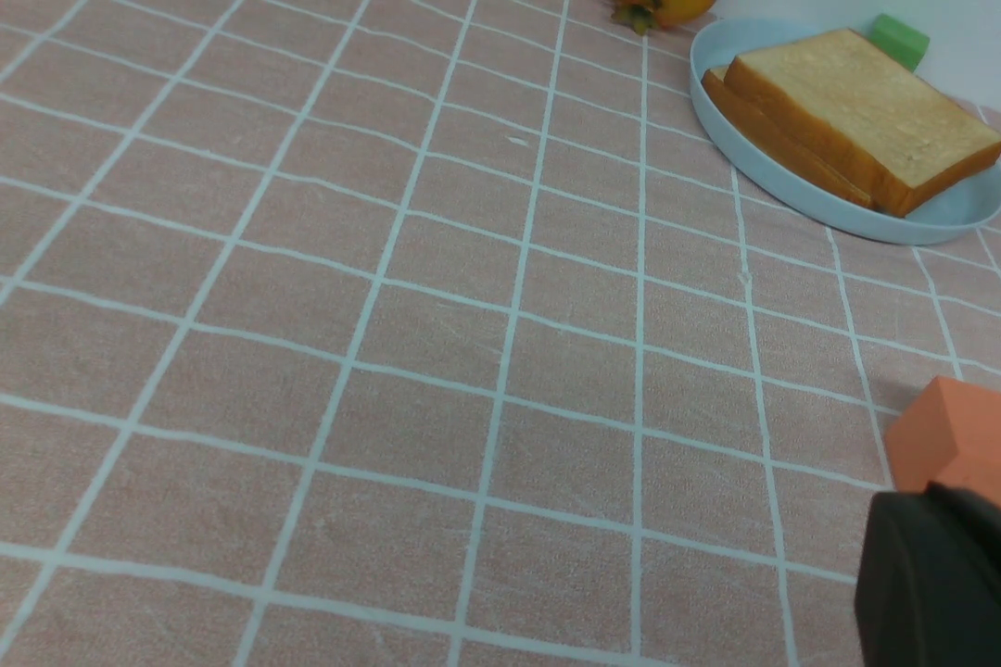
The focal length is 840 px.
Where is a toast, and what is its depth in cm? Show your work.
Pixel: (842, 98)
Endpoints: (765, 48), (956, 182)
Size in the image = sqrt((956 - 765)**2 + (182 - 48)**2) = 233 px
Real size ~ 12.6 cm
Distance = focal length * real size / size in the image = 840 * 12.6 / 233 = 45.4 cm
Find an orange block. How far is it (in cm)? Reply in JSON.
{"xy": [961, 441], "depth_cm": 29.0}
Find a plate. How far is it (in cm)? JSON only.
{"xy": [961, 209], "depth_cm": 46.4}
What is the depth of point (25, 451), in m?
0.218
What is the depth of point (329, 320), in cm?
29.2
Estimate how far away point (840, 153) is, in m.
0.428
